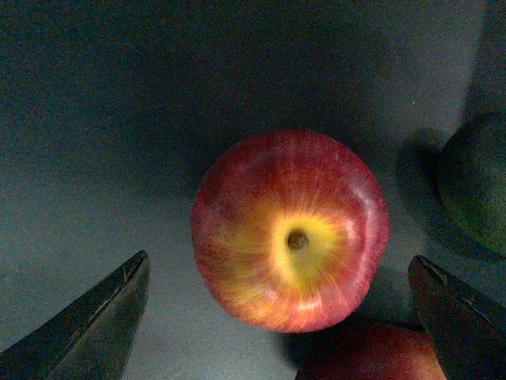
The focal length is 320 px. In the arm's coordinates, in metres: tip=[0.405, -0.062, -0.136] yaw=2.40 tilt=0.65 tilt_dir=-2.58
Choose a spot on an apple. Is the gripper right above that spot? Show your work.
Apple: at (289, 229)
Spot straight below the gripper: (277, 264)
Error right in the image ≈ 0.003 m
Error up in the image ≈ 0.011 m
Image right, in the arm's axes = (cos(yaw), sin(yaw)) = (cos(2.40), sin(2.40)) = (-0.737, 0.675)
Image up, in the arm's axes = (-sin(yaw), cos(yaw)) = (-0.675, -0.737)
Move = error right × image right + error up × image up = 0.003 × (-0.737, 0.675) + 0.011 × (-0.675, -0.737) = (-0.010, -0.006) m
Goal = tip + move = (0.405, -0.062) + (-0.010, -0.006) = (0.395, -0.068) m
Distance to move = √((-0.010)² + (-0.006)²) = 0.012 m
Lined up (within 0.02 m)? 0.012 < 0.02, so yes
